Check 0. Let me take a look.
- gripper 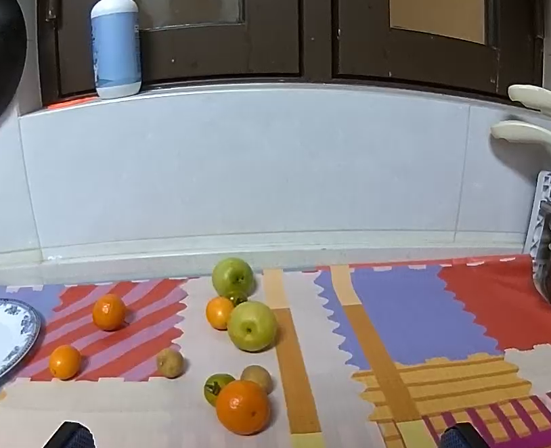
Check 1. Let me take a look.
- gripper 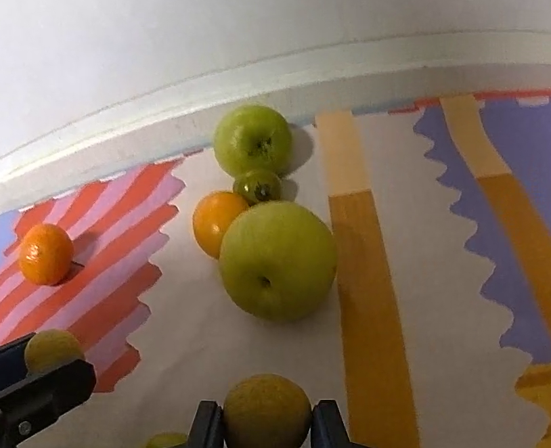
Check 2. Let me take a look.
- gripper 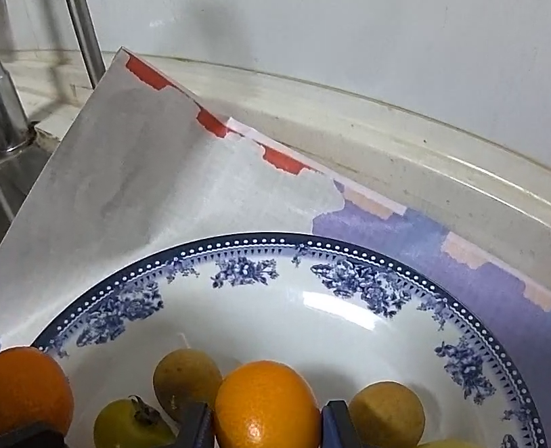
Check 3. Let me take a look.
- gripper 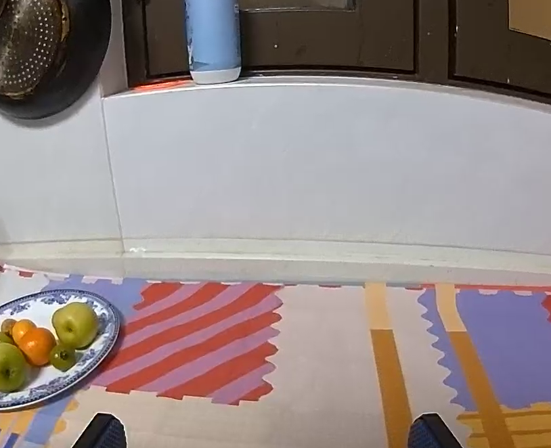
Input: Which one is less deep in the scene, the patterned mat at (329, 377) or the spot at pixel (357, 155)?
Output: The patterned mat at (329, 377)
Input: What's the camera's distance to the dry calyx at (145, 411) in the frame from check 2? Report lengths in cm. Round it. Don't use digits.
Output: Twelve centimetres
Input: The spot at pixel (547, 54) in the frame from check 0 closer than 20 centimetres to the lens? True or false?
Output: False
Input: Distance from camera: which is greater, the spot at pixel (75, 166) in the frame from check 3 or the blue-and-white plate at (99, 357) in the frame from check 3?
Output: The spot at pixel (75, 166) in the frame from check 3
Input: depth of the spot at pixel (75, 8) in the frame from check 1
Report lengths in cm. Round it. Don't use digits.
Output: Twenty-five centimetres
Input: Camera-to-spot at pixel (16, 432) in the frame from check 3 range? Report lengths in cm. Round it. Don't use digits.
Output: Twenty-eight centimetres
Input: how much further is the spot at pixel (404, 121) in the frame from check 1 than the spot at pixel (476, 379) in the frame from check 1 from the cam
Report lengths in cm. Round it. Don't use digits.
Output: Thirteen centimetres
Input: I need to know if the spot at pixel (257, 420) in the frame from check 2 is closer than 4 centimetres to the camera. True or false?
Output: False
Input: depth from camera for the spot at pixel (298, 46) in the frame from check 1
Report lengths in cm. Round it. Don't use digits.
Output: Twenty-seven centimetres
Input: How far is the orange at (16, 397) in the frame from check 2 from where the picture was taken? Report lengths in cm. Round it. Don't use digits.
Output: Ten centimetres
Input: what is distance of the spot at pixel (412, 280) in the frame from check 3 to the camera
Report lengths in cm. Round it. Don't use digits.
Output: Forty-eight centimetres
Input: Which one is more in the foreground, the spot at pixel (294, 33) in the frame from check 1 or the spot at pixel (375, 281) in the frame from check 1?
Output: The spot at pixel (375, 281) in the frame from check 1
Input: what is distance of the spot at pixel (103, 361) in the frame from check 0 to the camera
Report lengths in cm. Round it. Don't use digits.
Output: Thirty-eight centimetres
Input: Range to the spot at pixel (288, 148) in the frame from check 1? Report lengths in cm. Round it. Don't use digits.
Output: Twenty-five centimetres
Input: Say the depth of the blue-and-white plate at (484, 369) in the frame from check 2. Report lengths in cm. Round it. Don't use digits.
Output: Fourteen centimetres
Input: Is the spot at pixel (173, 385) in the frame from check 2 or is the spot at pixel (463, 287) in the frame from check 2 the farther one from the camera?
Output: The spot at pixel (463, 287) in the frame from check 2
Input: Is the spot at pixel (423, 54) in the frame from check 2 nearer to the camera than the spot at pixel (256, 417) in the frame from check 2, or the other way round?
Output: The spot at pixel (256, 417) in the frame from check 2
